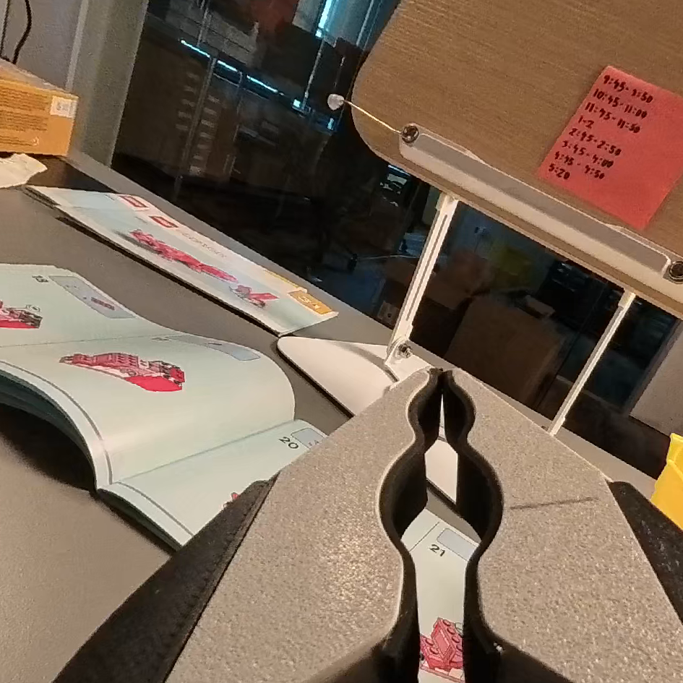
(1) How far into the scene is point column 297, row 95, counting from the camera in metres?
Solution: 4.620 m
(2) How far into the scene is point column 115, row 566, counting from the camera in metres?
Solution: 0.200 m
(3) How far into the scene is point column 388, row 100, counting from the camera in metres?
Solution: 0.431 m
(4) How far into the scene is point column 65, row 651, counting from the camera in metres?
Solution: 0.167 m
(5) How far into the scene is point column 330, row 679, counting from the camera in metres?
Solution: 0.063 m
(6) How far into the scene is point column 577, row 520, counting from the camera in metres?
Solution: 0.080 m
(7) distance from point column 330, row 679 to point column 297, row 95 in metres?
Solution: 4.879 m
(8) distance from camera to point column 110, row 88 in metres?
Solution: 3.661 m
